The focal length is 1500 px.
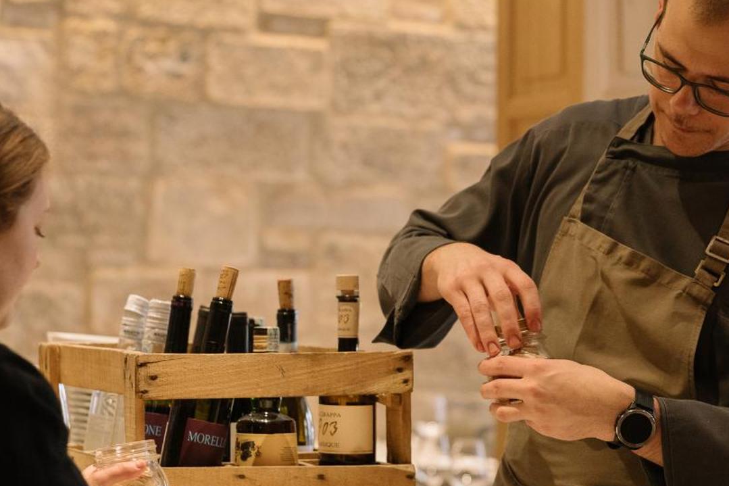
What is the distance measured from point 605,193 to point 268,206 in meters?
4.49

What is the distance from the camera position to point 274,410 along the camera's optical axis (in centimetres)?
246

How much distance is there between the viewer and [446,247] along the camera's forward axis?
2.19 meters

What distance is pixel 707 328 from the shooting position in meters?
2.09

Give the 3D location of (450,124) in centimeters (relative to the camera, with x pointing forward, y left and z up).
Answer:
(681, -39, 54)

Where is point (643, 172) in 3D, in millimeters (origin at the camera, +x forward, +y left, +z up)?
(2214, -413, 104)

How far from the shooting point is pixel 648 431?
1.91m

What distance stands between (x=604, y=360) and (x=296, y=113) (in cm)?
463

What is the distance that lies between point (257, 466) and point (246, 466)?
3 centimetres

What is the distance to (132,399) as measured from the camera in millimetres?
2093

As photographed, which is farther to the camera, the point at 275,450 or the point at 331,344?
the point at 331,344

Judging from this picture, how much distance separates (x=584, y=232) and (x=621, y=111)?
244 mm

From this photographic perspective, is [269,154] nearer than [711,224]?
No

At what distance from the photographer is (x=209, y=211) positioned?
6.57 meters

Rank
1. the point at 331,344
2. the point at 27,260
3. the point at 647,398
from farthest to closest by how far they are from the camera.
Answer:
the point at 331,344, the point at 647,398, the point at 27,260

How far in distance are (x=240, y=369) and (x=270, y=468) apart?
148 mm

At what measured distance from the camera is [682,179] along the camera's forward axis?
7.20 ft

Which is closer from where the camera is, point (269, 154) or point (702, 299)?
point (702, 299)

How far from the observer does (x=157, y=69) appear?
649cm

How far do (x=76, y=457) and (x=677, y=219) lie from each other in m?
0.99

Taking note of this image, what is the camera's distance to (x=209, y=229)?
6.57m

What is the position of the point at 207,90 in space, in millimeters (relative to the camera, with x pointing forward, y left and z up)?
(6557, 687, 669)

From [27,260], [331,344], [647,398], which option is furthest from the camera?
[331,344]
